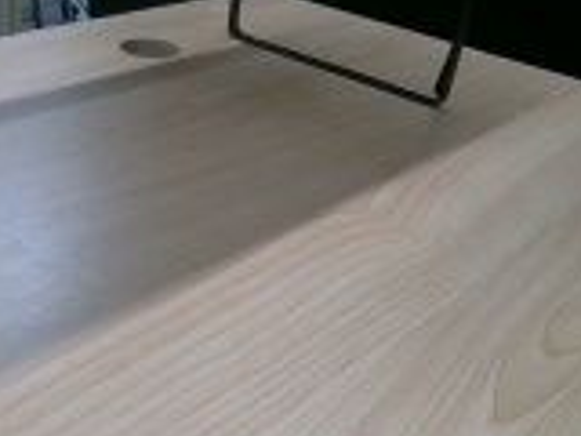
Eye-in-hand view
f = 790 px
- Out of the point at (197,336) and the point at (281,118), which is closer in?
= point at (197,336)
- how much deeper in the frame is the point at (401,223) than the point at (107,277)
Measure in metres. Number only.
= 0.096
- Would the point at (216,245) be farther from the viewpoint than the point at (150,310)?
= Yes
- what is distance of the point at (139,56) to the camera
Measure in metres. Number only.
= 0.660
